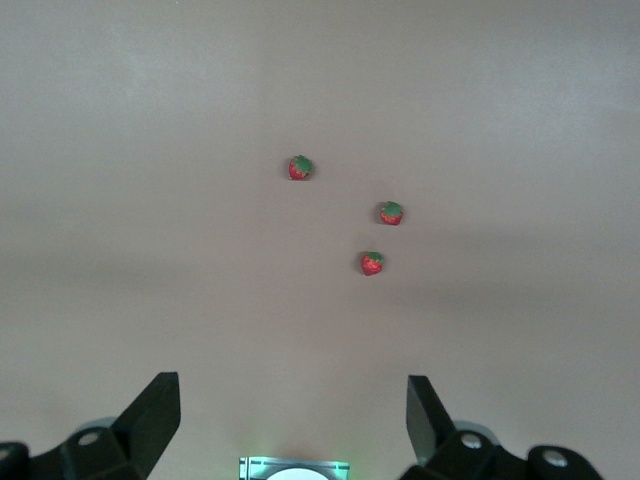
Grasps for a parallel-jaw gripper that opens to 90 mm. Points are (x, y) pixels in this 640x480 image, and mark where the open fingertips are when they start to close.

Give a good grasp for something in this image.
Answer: [[355, 268], [387, 255]]

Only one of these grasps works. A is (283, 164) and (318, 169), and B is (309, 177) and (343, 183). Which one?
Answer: A

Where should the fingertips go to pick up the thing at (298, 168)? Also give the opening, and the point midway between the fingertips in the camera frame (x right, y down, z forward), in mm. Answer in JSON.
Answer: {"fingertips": [[284, 158], [315, 178]], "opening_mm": 52, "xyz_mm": [-31, -103, 546]}

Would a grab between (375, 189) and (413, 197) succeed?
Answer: No

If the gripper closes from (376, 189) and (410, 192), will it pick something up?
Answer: No

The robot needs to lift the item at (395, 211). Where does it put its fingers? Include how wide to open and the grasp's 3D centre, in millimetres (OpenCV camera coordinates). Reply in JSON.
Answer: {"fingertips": [[373, 211], [406, 215]], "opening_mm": 49, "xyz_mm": [98, -41, 562]}

